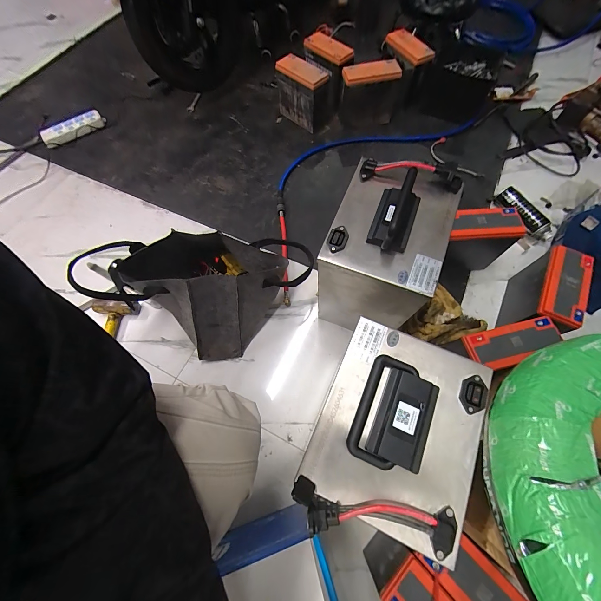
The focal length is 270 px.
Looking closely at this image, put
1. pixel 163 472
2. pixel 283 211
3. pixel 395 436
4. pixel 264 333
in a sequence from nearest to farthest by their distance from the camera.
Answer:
pixel 163 472
pixel 395 436
pixel 264 333
pixel 283 211

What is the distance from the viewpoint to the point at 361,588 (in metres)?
0.511

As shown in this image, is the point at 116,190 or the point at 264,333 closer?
the point at 264,333

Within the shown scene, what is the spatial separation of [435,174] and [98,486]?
572 millimetres

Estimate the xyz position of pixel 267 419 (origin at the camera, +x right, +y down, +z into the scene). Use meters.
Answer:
(-0.079, 0.283, 0.647)

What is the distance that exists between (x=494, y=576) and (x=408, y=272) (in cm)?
45.6

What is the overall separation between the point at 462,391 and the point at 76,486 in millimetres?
397

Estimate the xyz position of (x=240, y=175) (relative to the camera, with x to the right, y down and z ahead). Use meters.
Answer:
(-0.204, -0.428, 0.932)

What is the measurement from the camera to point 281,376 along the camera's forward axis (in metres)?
0.691

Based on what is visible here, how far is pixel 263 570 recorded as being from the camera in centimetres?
37.9

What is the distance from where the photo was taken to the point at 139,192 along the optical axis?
2.978 feet

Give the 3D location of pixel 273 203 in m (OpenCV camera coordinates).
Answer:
(-0.089, -0.316, 0.888)

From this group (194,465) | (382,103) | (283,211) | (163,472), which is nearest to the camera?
(163,472)

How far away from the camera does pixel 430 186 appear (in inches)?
18.66

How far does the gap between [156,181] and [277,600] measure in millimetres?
1097

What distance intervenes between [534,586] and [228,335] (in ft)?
1.956

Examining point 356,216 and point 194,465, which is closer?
point 194,465

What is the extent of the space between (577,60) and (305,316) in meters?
1.569

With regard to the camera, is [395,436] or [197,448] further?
[395,436]

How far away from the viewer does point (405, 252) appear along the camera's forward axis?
16.91 inches

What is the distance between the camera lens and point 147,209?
2.945ft

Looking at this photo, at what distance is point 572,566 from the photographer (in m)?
0.213

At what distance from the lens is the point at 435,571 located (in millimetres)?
406
